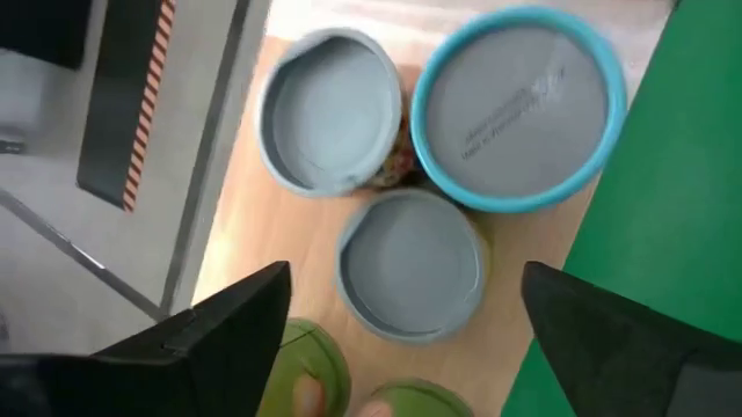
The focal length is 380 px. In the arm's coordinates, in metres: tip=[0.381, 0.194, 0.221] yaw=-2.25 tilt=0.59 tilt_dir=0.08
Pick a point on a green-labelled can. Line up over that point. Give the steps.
Green-labelled can: pixel (310, 360)
Going straight down, the gripper lands at: (445, 267)
Error right in the image ≈ -0.070 m
Error up in the image ≈ -0.047 m
Image right, in the arm's axes = (cos(yaw), sin(yaw)) = (cos(-2.25), sin(-2.25)) = (-0.628, -0.778)
Image up, in the arm's axes = (-sin(yaw), cos(yaw)) = (0.778, -0.628)
Move = error right × image right + error up × image up = -0.070 × (-0.628, -0.778) + (-0.047) × (0.778, -0.628) = (0.007, 0.084) m
Goal = tip + move = (0.381, 0.194) + (0.007, 0.084) = (0.388, 0.278) m
Distance to move = √(0.007² + 0.084²) = 0.084 m
Lined up before moving (within 0.02 m)? 0.084 ≥ 0.02, so no
